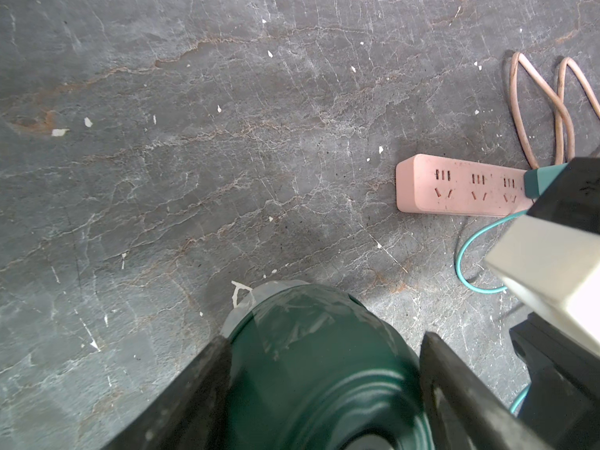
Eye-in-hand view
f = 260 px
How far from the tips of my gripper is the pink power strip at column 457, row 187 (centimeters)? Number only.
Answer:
18.3
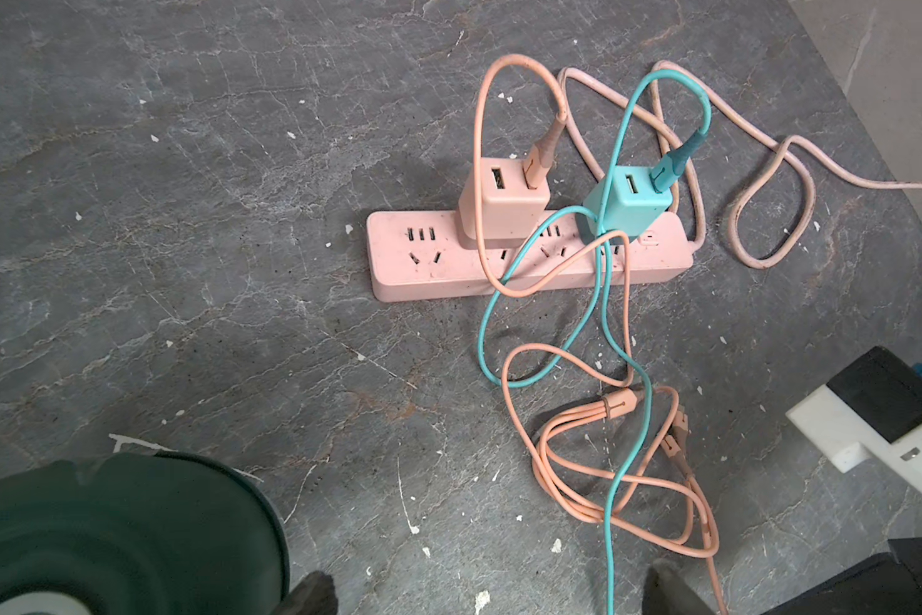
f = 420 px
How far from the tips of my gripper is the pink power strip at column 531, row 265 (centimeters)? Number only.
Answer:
20.0
